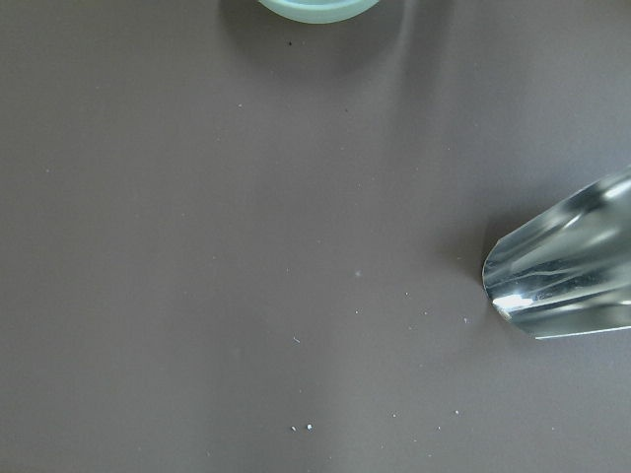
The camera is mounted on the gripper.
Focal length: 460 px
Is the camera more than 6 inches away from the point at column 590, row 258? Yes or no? Yes
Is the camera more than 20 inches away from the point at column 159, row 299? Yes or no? No
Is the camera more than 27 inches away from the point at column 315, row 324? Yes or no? No
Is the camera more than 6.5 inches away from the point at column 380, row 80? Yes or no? Yes
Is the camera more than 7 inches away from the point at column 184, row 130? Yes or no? Yes
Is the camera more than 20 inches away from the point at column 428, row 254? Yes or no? No
